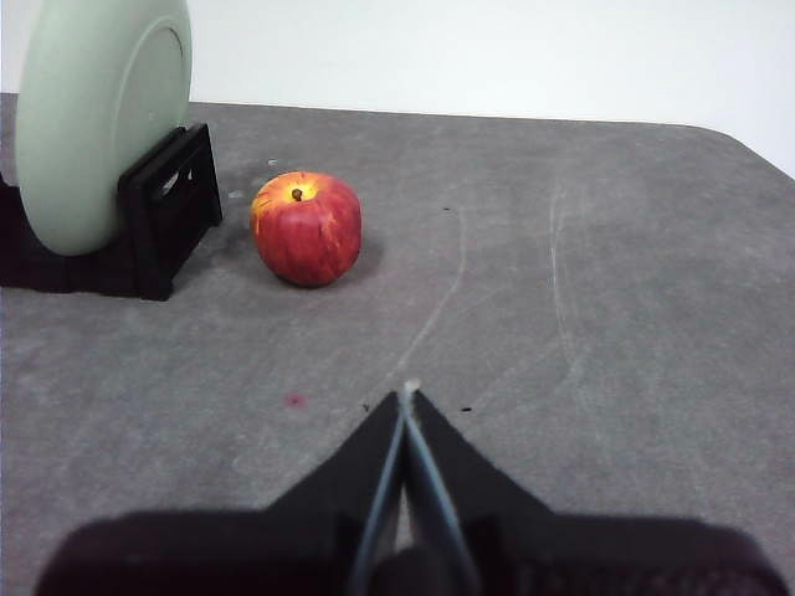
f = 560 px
Determine whether the apple is wider than 20 centimetres. Answer in JSON.
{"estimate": false}
Depth estimate for the cream-white plate, please. Use cm. Answer in JSON.
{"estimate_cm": 28.1}
Tell me the distance between the cream-white plate located at column 106, row 77 and the apple located at column 304, row 211. Use cm. Answer in JSON.
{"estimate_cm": 12.1}
Estimate the camera's range to the apple. Use cm. Answer in JSON.
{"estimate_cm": 34.2}
